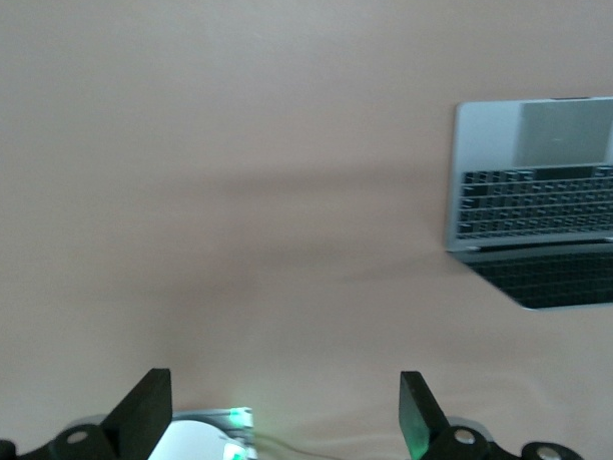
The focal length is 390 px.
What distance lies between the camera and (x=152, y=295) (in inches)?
22.34

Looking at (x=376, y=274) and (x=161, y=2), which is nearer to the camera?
(x=161, y=2)

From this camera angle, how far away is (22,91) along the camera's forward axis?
1.520ft

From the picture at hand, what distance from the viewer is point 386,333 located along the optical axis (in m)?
0.615

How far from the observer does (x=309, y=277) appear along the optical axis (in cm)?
57.2

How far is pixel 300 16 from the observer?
1.483ft

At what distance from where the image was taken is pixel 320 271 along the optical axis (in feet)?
1.869

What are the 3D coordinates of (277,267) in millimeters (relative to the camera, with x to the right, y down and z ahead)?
(-41, 54, 564)

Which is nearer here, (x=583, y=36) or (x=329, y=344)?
(x=583, y=36)

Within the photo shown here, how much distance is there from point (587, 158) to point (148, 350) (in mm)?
700

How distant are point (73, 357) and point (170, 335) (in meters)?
0.156

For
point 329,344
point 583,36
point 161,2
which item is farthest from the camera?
point 329,344

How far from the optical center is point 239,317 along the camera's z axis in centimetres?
58.9

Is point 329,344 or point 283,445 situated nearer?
point 329,344

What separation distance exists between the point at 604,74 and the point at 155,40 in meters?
0.564

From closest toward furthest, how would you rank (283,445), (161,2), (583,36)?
1. (161,2)
2. (583,36)
3. (283,445)

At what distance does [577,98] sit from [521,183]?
12.7 cm

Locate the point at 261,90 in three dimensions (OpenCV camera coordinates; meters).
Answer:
(-0.055, -0.171, 0.479)

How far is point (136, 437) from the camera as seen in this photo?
0.121m

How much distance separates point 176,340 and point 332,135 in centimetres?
38.5

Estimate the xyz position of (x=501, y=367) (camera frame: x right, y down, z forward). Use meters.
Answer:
(0.334, 0.235, 0.655)

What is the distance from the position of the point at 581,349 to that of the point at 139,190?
2.461 ft

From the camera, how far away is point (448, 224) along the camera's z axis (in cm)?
55.4
